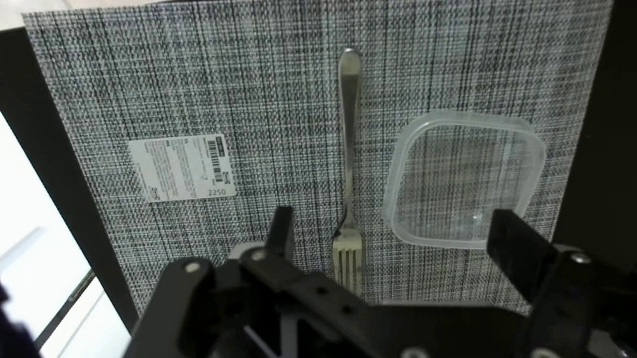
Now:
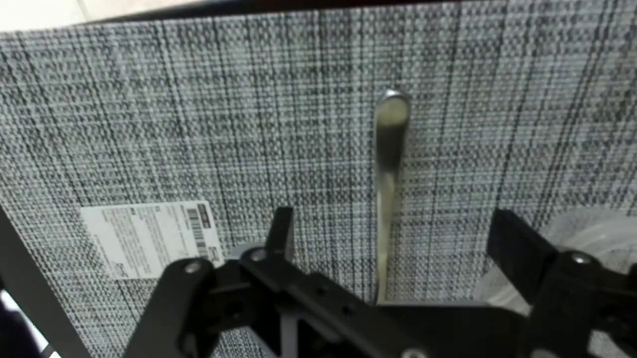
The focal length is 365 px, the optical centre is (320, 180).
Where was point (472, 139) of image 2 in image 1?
[404, 85]
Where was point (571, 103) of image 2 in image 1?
[463, 58]
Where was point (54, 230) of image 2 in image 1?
[107, 160]
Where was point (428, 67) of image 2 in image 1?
[371, 34]
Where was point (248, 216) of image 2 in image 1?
[252, 146]
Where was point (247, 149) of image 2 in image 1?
[252, 93]
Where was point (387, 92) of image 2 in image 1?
[346, 50]
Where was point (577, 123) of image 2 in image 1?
[469, 72]
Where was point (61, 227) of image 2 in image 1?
[112, 157]
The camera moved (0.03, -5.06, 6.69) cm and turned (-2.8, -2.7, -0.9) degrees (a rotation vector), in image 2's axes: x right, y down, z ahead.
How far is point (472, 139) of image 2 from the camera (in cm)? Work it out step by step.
In image 1: (404, 85)
Lens distortion: small
Without the rotation = (404, 85) rotated by (2.8, 2.7, 0.9) degrees = (425, 66)
Disparity in y = 66 - 139 = -73 px
Pixels from centre = 66 - 180 = -114 px
Depth = (focal length * move down - pixels from centre * move ahead) / disparity = (365 * (-5.06) - (-114) * 6.69) / (-73) = (-1846.9 - (-762.66)) / (-73) = -1084.24 / (-73) = 14.9 cm
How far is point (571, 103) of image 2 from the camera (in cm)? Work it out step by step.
In image 1: (463, 58)
Lens distortion: small
Without the rotation = (463, 58) rotated by (2.8, 2.7, 0.9) degrees = (488, 38)
Disparity in x = 488 - 571 = -83 px
Pixels from centre = 488 - 320 = 168 px
Depth = (focal length * move right - pixels from centre * move ahead) / disparity = (365 * 0.03 - 168 * 6.69) / (-83) = (10.95 - 1123.92) / (-83) = -1112.97 / (-83) = 13.4 cm
